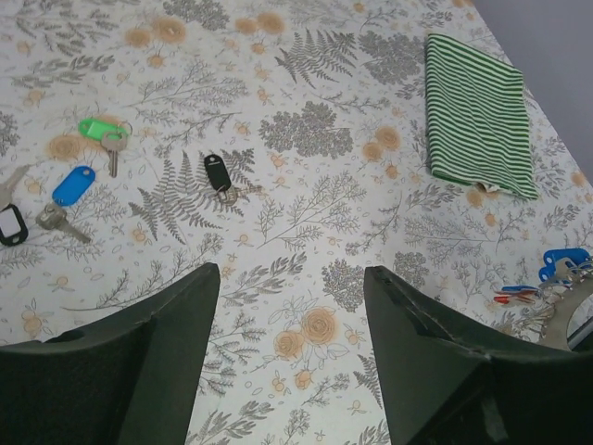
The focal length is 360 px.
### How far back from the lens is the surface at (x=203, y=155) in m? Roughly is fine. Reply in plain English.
0.42 m.

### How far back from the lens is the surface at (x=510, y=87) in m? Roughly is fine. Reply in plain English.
0.64 m.

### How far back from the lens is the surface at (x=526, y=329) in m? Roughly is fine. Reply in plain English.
0.49 m.

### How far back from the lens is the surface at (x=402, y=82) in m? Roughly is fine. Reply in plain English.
0.57 m.

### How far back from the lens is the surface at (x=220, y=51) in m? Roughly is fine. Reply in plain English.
0.47 m.

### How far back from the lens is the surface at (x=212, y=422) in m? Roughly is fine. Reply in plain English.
0.33 m.

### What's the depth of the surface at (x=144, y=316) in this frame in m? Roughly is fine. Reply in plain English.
About 0.09 m from the camera.

